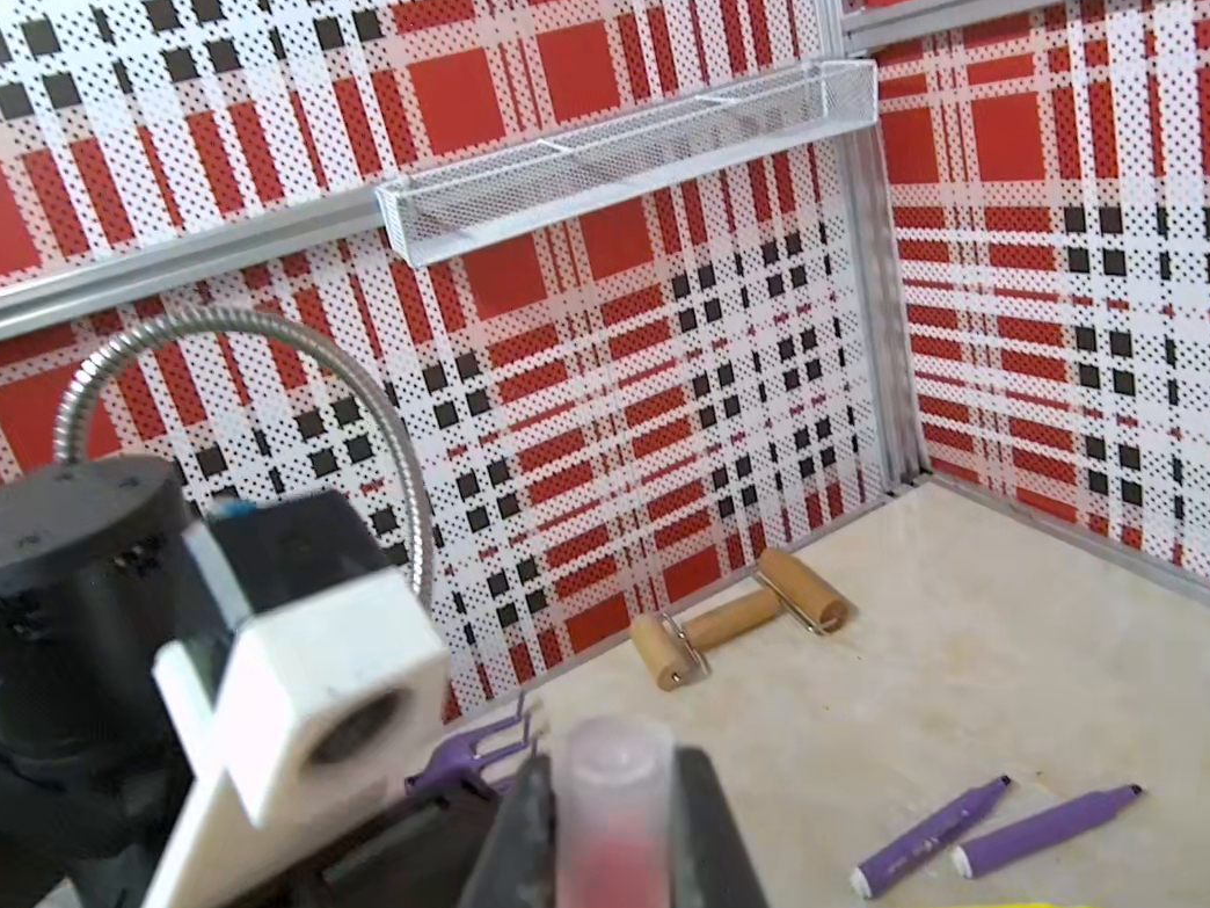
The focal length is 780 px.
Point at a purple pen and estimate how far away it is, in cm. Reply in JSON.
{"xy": [975, 800], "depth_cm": 48.6}
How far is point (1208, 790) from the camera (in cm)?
46.6
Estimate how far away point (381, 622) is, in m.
0.14
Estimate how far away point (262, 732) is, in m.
0.13
